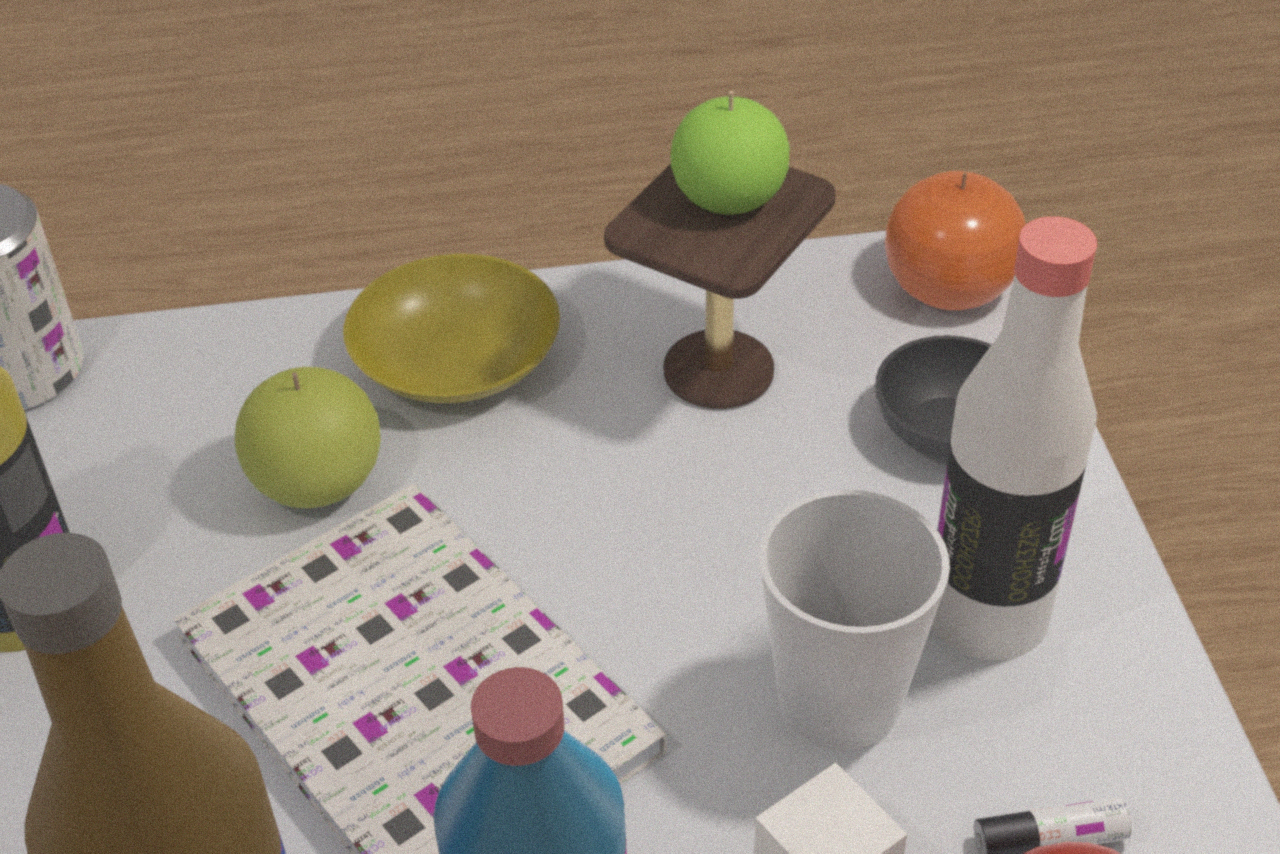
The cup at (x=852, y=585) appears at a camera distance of 80.0 cm.
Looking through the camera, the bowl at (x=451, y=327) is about 100.1 cm away.
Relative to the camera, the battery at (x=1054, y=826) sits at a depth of 74.1 cm.
